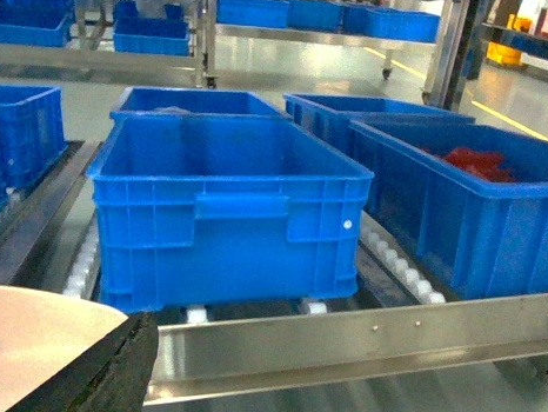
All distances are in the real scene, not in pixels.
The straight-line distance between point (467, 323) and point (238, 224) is 33.8 cm.
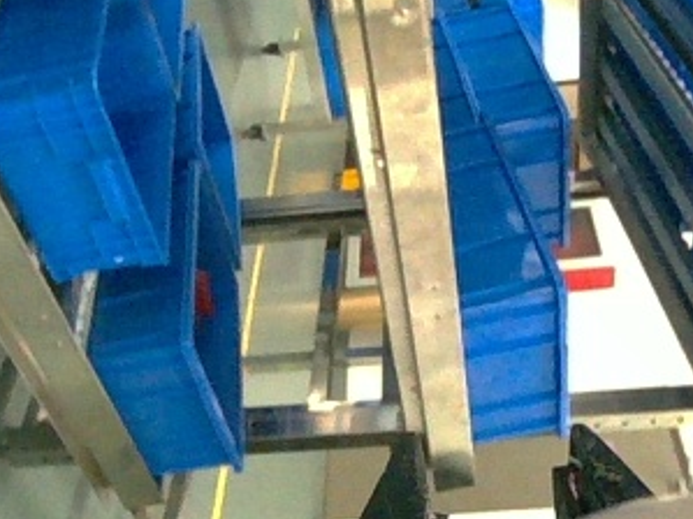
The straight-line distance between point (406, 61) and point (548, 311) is 49.7 cm.
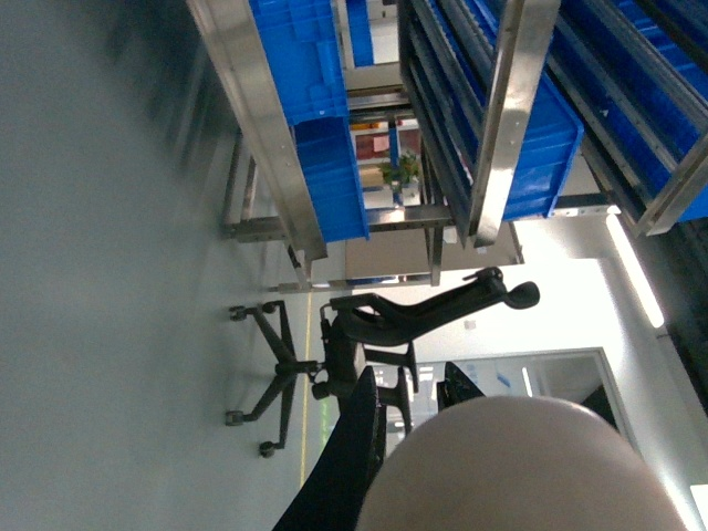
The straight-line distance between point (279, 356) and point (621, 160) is 146.9 cm.
